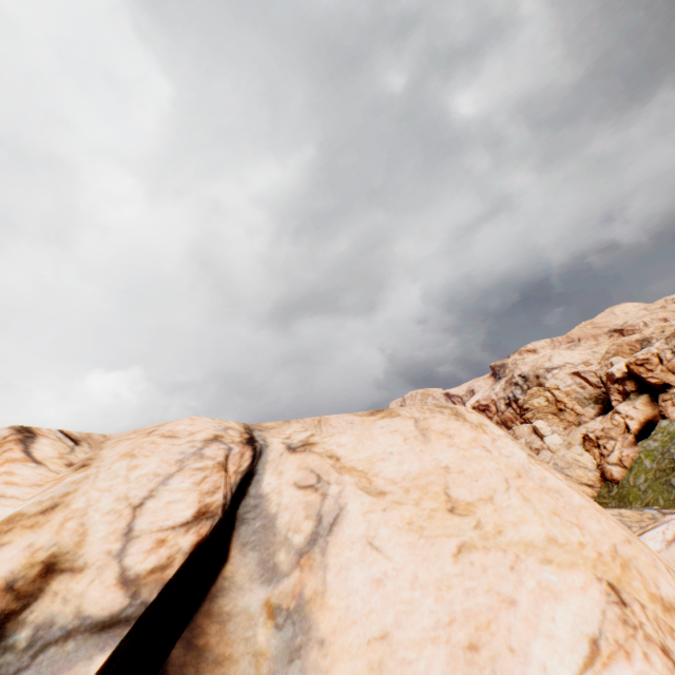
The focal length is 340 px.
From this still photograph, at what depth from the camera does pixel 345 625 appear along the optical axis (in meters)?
4.57

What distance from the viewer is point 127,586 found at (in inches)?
151

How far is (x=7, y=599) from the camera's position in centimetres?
324

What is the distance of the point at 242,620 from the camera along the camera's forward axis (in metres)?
4.57

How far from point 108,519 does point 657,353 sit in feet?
156

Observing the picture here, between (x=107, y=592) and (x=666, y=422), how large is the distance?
4495cm

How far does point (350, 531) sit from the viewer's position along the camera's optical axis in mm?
5750

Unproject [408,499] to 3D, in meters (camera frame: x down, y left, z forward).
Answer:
(3.07, -1.35, 6.39)

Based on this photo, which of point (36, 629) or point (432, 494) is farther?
point (432, 494)

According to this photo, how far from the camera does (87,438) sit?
641cm

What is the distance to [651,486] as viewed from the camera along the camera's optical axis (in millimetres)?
28688

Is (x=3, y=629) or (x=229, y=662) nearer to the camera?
(x=3, y=629)

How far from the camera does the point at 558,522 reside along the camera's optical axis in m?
6.20

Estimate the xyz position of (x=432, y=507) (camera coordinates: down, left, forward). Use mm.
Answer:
(3166, -1774, 6273)

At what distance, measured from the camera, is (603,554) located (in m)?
5.72

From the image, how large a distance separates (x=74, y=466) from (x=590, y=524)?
8896 mm

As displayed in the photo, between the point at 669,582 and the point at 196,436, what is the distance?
27.7ft

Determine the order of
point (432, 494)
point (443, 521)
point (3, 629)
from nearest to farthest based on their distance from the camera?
point (3, 629)
point (443, 521)
point (432, 494)

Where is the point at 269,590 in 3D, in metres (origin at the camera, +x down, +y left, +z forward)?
(3.68, 0.99, 4.91)

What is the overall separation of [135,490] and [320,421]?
4.54 meters

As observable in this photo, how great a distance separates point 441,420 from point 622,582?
15.2 feet

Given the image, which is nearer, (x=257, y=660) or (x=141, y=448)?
(x=257, y=660)

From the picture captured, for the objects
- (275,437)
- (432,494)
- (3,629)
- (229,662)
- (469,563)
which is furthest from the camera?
(275,437)
